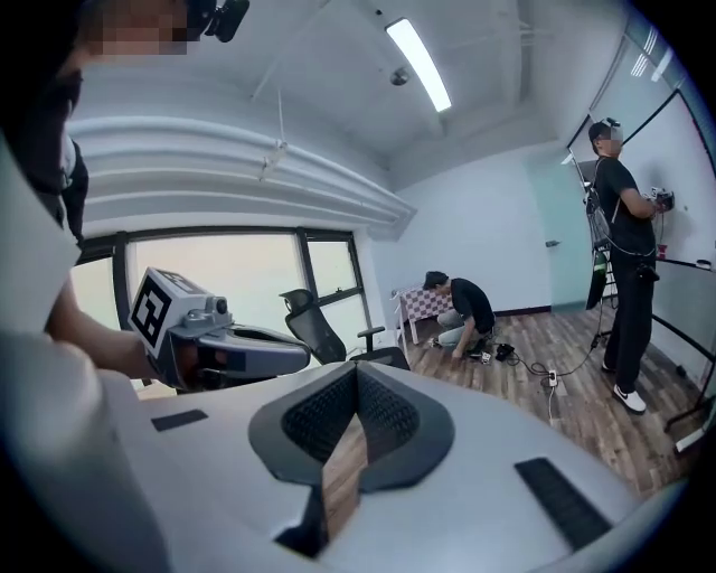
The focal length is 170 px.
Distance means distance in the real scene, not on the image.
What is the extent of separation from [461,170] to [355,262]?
2.28 metres

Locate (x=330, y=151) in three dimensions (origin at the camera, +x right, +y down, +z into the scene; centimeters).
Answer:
(-38.8, -173.5, 190.9)

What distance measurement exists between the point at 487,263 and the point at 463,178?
1.39m

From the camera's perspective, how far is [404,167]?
2.74 m

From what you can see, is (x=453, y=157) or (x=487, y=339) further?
(x=453, y=157)

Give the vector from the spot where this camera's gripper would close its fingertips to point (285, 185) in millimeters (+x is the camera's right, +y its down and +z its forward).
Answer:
(-609, -859, 1125)

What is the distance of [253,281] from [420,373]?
6.195 feet

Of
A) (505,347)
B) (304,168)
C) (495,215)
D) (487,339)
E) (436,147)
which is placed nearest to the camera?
(304,168)

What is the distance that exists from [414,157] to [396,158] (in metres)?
0.37

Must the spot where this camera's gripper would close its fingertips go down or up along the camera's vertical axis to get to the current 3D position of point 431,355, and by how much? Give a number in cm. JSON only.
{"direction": "down", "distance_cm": 83.2}

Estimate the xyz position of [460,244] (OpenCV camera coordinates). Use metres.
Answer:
(1.589, -0.589, 2.410)

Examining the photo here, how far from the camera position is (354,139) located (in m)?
2.32

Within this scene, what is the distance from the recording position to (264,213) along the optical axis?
1230mm

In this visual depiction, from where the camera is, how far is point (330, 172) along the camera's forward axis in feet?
4.29

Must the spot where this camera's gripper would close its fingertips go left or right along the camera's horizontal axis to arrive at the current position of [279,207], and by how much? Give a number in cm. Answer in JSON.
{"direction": "left", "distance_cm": 70.0}

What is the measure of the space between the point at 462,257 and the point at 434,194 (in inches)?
45.61

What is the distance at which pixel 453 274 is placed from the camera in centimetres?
254.6

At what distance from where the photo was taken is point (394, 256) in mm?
2965

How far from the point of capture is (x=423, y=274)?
9.376 feet

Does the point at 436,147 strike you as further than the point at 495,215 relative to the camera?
Yes

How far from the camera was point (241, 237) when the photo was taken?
136.9 centimetres

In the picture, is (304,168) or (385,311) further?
(385,311)

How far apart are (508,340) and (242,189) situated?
3.06 m

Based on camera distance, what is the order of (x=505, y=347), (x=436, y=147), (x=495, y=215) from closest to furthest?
(x=505, y=347) → (x=495, y=215) → (x=436, y=147)

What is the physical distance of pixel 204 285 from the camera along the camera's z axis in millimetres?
1083

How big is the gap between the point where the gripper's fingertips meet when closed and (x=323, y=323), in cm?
126.5

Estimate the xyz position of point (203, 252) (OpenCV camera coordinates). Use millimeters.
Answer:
(-1293, -243, 1089)
